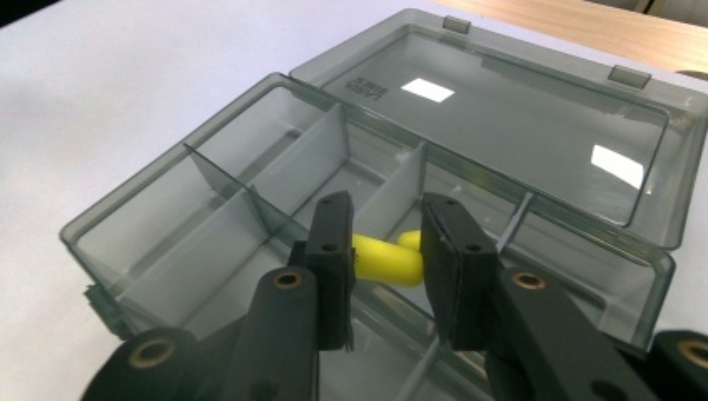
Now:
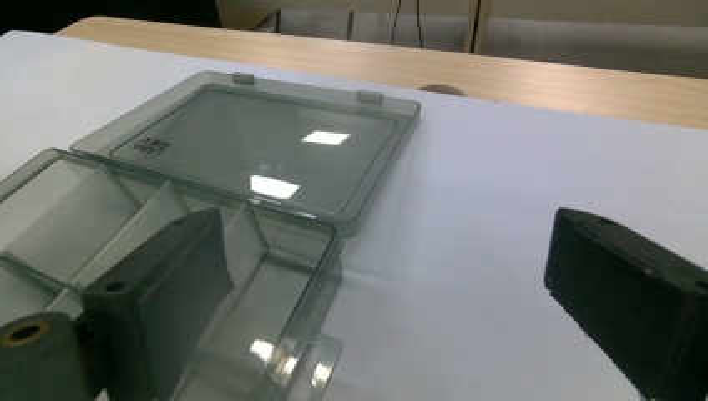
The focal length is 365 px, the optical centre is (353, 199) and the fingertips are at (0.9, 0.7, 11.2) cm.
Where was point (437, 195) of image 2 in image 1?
out of view
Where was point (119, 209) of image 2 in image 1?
[333, 155]
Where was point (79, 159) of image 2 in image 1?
[307, 91]
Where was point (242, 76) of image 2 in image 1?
[458, 22]
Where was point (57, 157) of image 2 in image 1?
[279, 83]
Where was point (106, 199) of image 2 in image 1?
[328, 142]
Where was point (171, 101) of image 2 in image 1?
[375, 38]
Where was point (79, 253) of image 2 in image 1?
[295, 194]
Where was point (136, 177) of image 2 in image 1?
[376, 127]
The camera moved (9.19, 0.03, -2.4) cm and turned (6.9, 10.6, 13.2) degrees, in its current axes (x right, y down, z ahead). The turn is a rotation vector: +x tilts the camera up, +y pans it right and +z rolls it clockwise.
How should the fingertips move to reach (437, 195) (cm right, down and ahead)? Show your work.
In image 1: out of view, so can't triangulate
Depth ≈ 22.1 cm
Right of the camera = (x − centre x) × depth / focal length = (437 − 353) × 22.1 / 365 = 5.1 cm
Down from the camera = (y − centre y) × depth / focal length = (195 − 199) × 22.1 / 365 = -0.2 cm
Offset = (right, down, depth) − fingertips = (5.1, -0.2, 22.1) − (0.9, 0.7, 11.2) = (4.2, -0.9, 10.9) cm
If I closed now, would that point be between the fingertips? no
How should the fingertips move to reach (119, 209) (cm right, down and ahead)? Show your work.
In image 1: (333, 155)
Lens distortion: small
Corrected for the turn = (333, 155) rotated by (-6.9, -10.6, -13.2) degrees = (260, 212)
Disparity in x = 260 − 119 = 141 px
Pixels from centre = 260 − 353 = -93 px
Depth = (focal length × move right − pixels from centre × move ahead) / disparity = (365 × 9.19 − (-93) × (-2.4)) / 141 = (3354.35 − 223.2) / 141 = 3131.15 / 141 = 22.2 cm
Right of the camera ≈ -14.4 cm
Down from the camera ≈ 0.6 cm
Offset = (right, down, depth) − fingertips = (-14.4, 0.6, 22.2) − (0.9, 0.7, 11.2) = (-15.3, -0.1, 11.0) cm
If I closed now, would that point be between the fingertips? no
